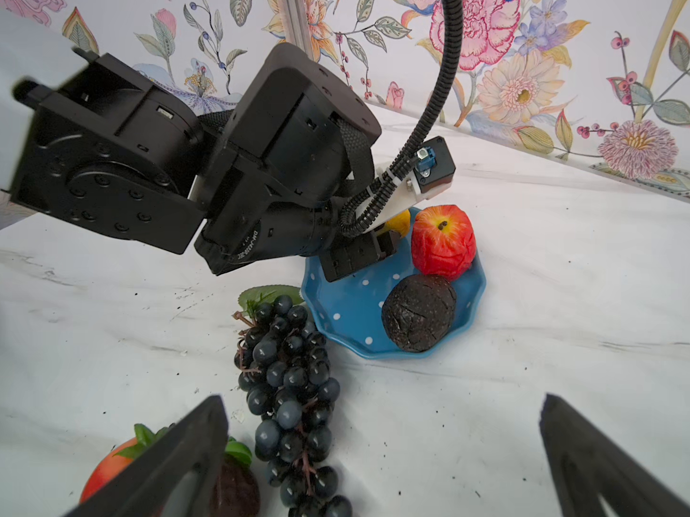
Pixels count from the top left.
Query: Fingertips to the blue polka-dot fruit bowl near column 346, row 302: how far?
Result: 25.1 cm
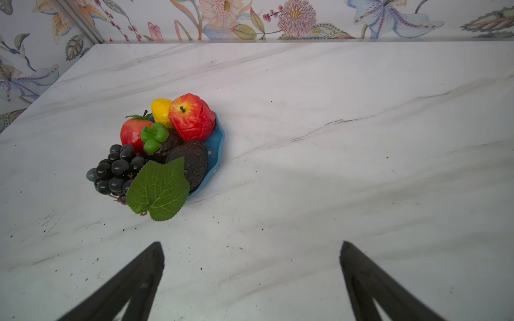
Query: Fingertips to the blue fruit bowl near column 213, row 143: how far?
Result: 24.0 cm
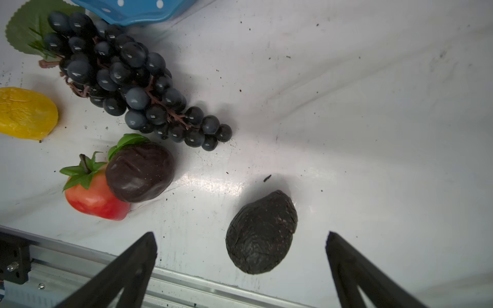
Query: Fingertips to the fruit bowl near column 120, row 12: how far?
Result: 23.1 cm
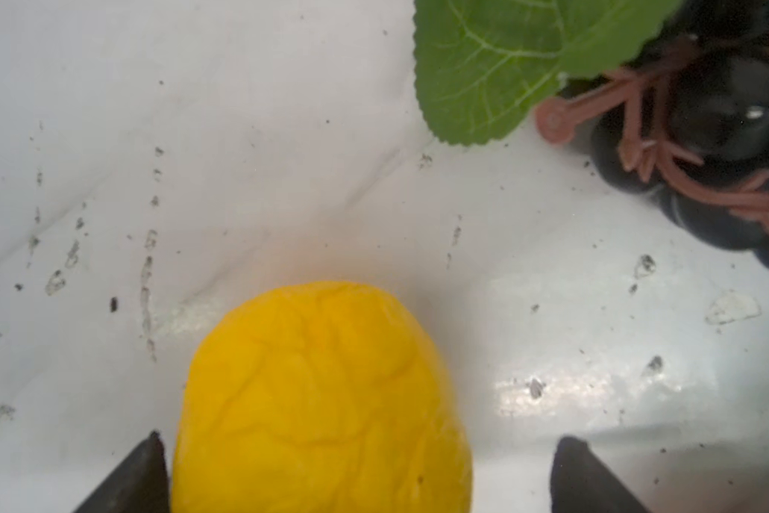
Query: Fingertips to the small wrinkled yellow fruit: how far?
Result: 2.2 cm
